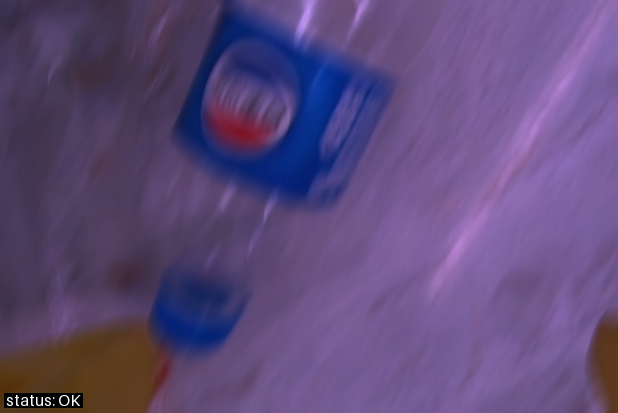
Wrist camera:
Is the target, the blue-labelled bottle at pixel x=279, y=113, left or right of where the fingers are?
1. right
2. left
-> 2.
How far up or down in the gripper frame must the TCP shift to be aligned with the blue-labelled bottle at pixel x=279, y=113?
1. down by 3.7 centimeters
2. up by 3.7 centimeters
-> 2.
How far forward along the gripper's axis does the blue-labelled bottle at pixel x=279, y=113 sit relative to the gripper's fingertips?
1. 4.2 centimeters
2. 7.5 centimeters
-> 1.
